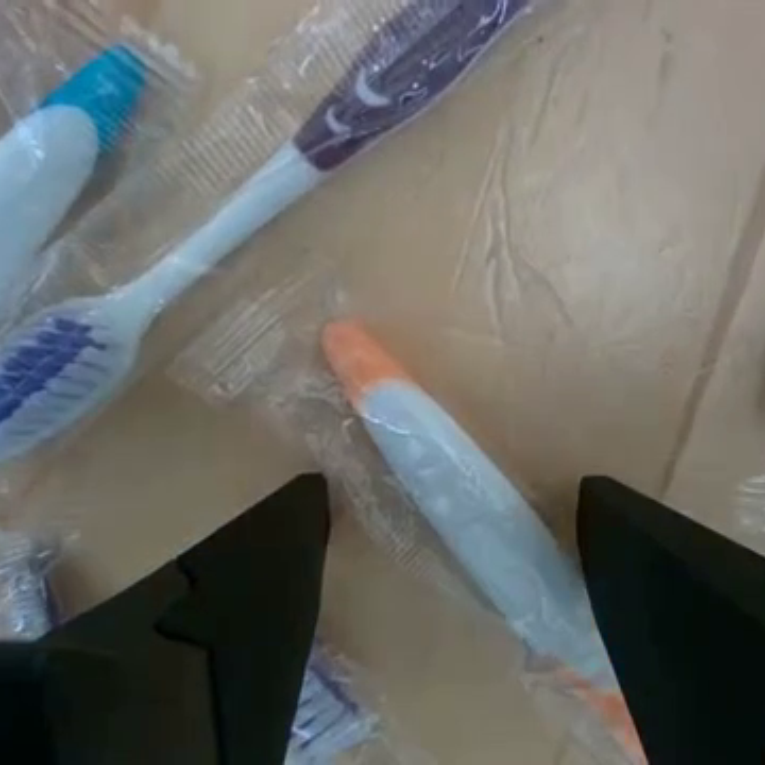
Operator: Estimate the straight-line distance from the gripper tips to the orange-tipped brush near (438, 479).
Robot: 1.2 centimeters
